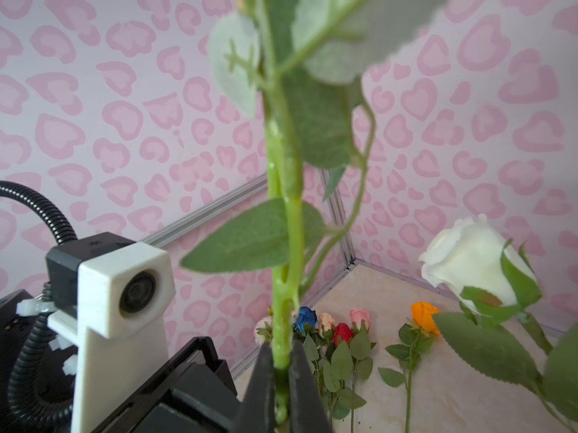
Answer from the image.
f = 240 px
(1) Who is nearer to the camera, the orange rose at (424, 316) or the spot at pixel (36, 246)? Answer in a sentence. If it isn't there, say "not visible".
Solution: Depth-wise, of the orange rose at (424, 316) and the spot at pixel (36, 246), the nearer is the spot at pixel (36, 246).
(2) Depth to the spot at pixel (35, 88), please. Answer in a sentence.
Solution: From the look of it, the spot at pixel (35, 88) is 412 mm from the camera.
